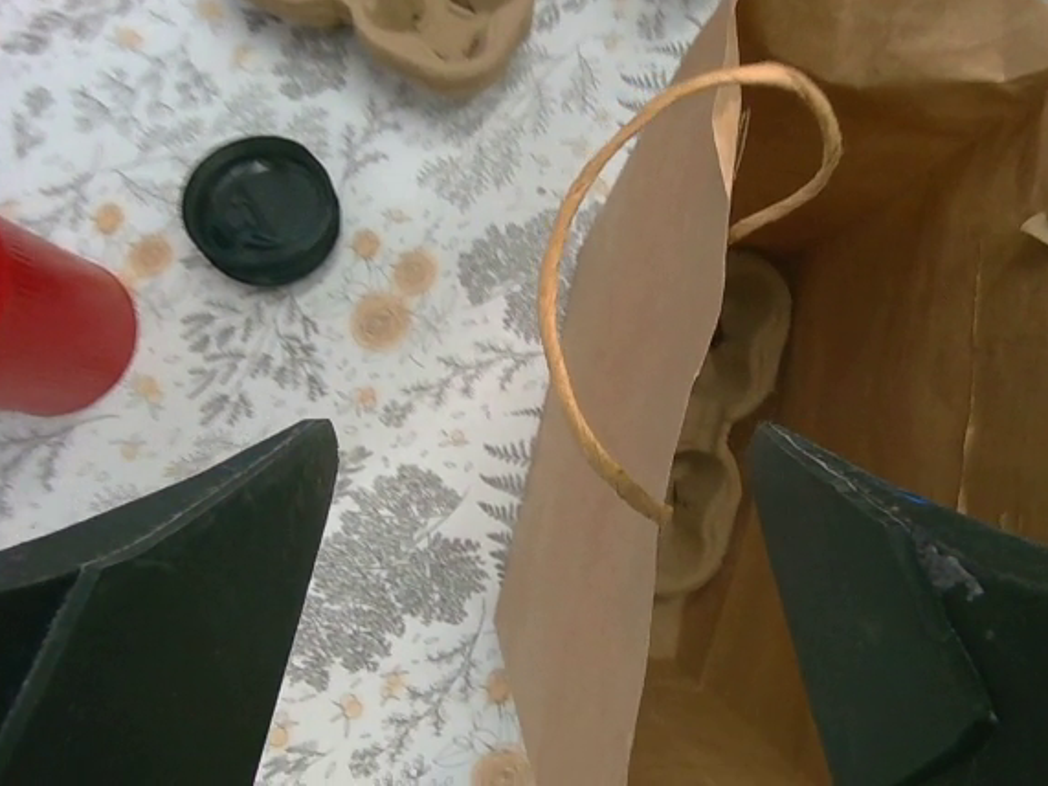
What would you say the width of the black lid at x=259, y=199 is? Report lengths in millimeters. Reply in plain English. The true width of the black lid at x=259, y=199 is 96 millimeters.
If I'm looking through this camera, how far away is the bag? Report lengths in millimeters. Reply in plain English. Relative to the camera, the bag sits at a depth of 271 millimeters.
